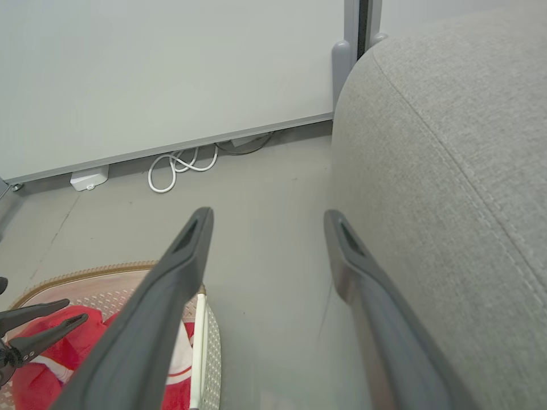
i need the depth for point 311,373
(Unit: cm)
39.7 centimeters
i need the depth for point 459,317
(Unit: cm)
14.4 centimeters
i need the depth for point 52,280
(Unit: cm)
37.7 centimeters
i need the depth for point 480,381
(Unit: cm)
12.8 centimeters
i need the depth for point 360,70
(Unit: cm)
31.1 centimeters
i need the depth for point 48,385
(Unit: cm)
30.9 centimeters
